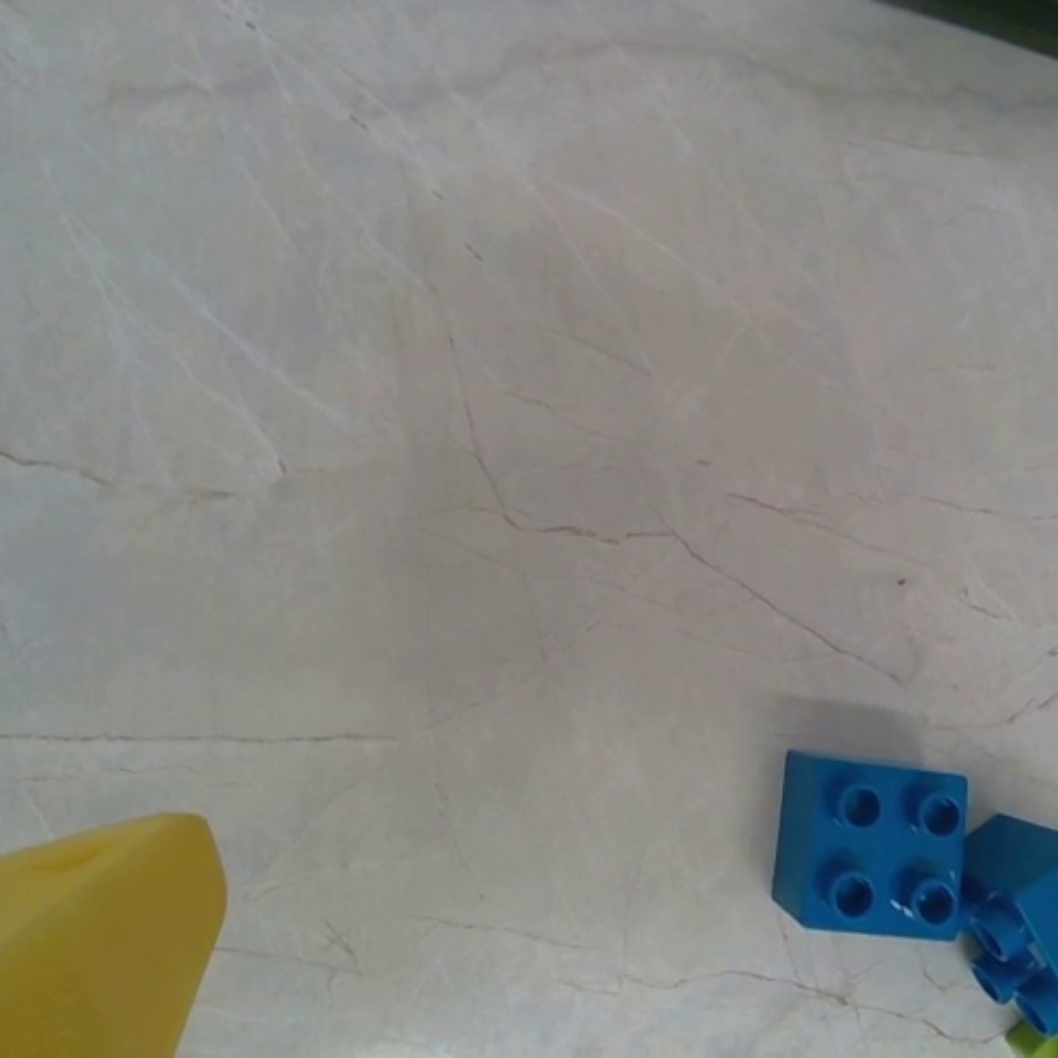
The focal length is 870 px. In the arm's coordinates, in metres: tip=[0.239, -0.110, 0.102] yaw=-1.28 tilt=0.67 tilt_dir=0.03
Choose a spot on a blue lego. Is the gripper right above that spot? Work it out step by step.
Blue lego: pixel (869, 854)
Where the gripper would land: (566, 784)
Offset right in the picture ≈ 0.056 m
Offset up in the picture ≈ -0.013 m
Picture right, in the arm's axes = (cos(yaw), sin(yaw)) = (cos(-1.28), sin(-1.28)) = (0.287, -0.958)
Picture up, in the arm's axes = (-sin(yaw), cos(yaw)) = (0.958, 0.287)
Move = offset right × picture right + offset up × picture up = 0.056 × (0.287, -0.958) + (-0.013) × (0.958, 0.287) = (0.004, -0.057) m
Goal = tip + move = (0.239, -0.110) + (0.004, -0.057) = (0.243, -0.167) m
Distance to move = √(0.004² + (-0.057)²) = 0.057 m
Lined up (within 0.02 m)? 0.057 ≥ 0.02, so no
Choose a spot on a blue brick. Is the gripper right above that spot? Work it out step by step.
Blue brick: pixel (1041, 959)
Where the gripper would land: (566, 784)
Offset right in the picture ≈ 0.088 m
Offset up in the picture ≈ -0.033 m
Picture right, in the arm's axes = (cos(yaw), sin(yaw)) = (cos(-1.28), sin(-1.28)) = (0.287, -0.958)
Picture up, in the arm's axes = (-sin(yaw), cos(yaw)) = (0.958, 0.287)
Move = offset right × picture right + offset up × picture up = 0.088 × (0.287, -0.958) + (-0.033) × (0.958, 0.287) = (-0.006, -0.094) m
Goal = tip + move = (0.239, -0.110) + (-0.006, -0.094) = (0.233, -0.204) m
Distance to move = √((-0.006)² + (-0.094)²) = 0.094 m
Lined up (within 0.02 m)? 0.094 ≥ 0.02, so no
